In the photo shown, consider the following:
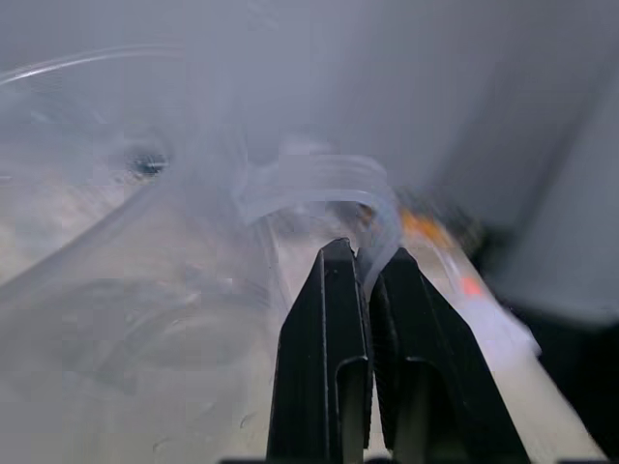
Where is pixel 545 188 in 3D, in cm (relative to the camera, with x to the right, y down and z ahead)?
(54.3, -10.1, 85.2)

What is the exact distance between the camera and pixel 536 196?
0.865 meters

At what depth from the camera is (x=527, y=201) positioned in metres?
0.893

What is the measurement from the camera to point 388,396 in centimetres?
6.5

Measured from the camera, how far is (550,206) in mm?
848

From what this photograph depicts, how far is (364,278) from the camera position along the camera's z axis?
73 mm

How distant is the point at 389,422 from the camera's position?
6.6 centimetres

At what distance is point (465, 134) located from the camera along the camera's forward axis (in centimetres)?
80.9

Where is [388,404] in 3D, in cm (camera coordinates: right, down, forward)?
(1.4, 3.0, 6.5)

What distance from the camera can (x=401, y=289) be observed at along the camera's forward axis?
6.9cm

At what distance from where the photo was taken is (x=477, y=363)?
0.196 feet

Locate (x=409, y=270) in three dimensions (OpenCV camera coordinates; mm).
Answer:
(20, 7, 73)
